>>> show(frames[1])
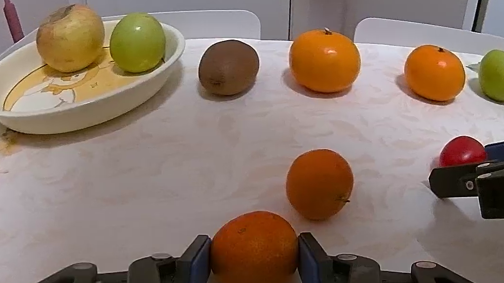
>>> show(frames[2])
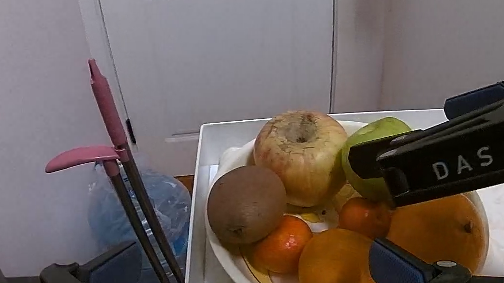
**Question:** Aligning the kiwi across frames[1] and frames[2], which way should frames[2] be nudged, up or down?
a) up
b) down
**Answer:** a) up

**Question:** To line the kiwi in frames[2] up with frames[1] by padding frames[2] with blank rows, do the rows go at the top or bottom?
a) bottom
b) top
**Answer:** a) bottom

